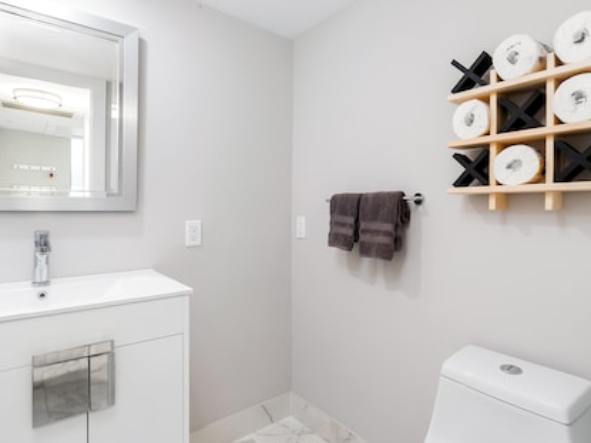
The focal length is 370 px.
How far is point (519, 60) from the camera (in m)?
1.140
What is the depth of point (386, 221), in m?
1.563
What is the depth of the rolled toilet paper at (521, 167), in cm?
114.4
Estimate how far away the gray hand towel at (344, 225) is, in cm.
173.3
